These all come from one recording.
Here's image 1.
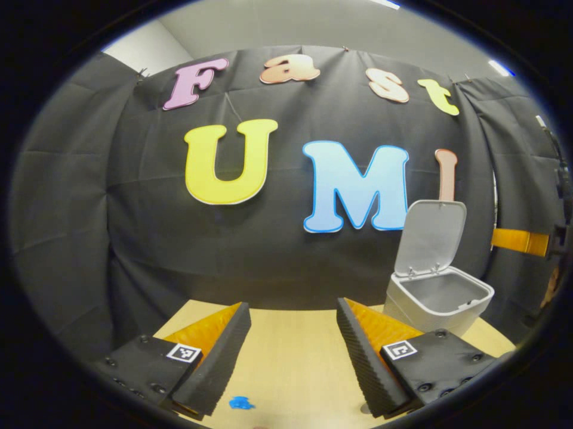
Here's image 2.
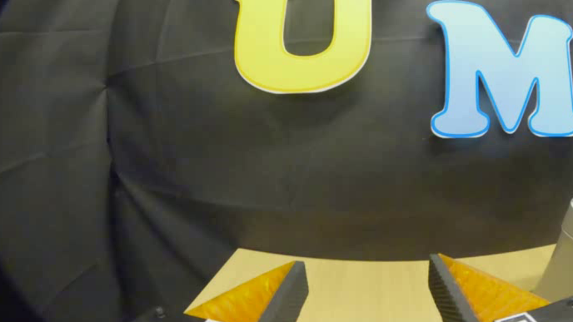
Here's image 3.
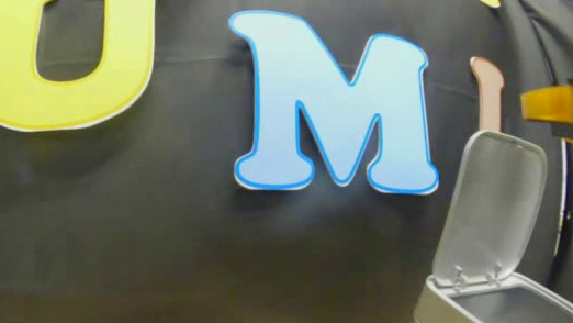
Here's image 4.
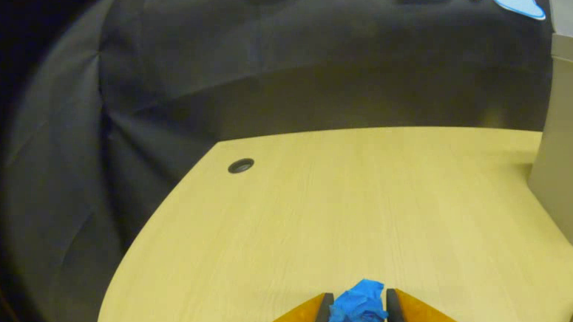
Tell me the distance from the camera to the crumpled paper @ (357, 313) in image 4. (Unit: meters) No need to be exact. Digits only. 0.09
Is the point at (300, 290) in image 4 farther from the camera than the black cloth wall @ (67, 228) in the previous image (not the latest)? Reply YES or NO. NO
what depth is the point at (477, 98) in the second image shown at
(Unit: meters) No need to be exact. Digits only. 0.41
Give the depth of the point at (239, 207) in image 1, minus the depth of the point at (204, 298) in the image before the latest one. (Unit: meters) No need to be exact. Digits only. 0.13
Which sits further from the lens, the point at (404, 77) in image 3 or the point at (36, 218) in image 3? point at (404, 77) in image 3
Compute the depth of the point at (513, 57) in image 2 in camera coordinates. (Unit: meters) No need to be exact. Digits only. 0.36
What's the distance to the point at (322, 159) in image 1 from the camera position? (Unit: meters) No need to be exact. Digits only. 0.59
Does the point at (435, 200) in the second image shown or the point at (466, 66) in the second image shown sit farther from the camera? point at (435, 200) in the second image shown
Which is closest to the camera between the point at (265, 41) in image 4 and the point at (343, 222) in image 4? point at (343, 222) in image 4
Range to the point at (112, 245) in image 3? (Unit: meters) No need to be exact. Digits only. 0.46
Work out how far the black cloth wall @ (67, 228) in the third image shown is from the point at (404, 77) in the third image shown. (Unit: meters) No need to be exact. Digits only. 0.66
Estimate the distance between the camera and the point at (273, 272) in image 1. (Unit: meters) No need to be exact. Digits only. 0.64
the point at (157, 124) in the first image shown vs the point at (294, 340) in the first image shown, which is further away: point at (157, 124) in the first image shown
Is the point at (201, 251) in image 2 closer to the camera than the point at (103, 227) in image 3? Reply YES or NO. NO
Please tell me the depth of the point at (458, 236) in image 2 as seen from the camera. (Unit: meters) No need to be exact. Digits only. 0.48
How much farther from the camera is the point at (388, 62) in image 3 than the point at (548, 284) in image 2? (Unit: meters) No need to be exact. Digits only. 0.40
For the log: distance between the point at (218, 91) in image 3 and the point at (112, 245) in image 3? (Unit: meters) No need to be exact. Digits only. 0.32
